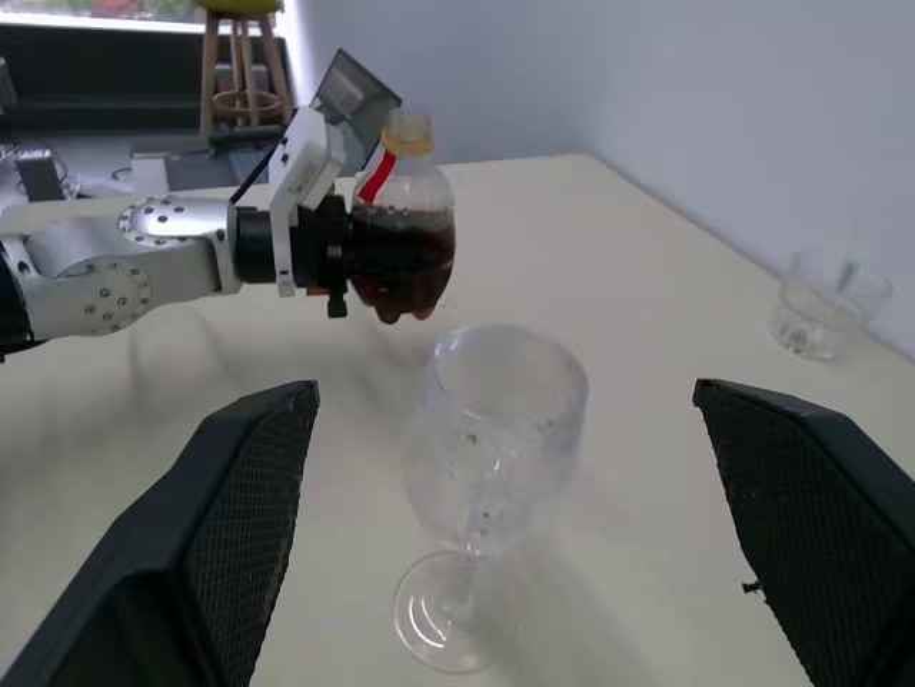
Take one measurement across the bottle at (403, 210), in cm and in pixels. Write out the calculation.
Actual size ~ 13.5 cm
Edge pixels: (403, 108), (403, 312)
Size in the image = 312 - 108 = 204 px
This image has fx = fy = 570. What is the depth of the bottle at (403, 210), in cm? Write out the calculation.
Distance = focal length * actual size / size in the image = 570 * 13.5 / 204 = 37.7 cm
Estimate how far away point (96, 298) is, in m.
0.33
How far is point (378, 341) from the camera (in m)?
0.50
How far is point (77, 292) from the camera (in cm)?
31.9
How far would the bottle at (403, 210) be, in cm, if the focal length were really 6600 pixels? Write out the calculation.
Distance = focal length * actual size / size in the image = 6600 * 13.5 / 204 = 436.8 cm
